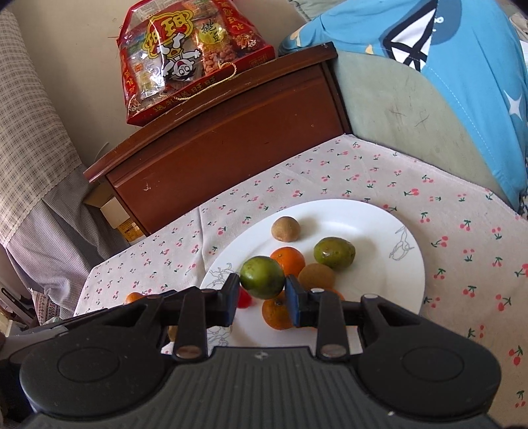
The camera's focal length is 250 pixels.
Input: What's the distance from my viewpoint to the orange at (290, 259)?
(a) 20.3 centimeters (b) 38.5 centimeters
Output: a
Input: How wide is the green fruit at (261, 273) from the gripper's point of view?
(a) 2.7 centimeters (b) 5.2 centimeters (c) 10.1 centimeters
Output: a
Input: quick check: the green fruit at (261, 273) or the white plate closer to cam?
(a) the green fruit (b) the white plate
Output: a
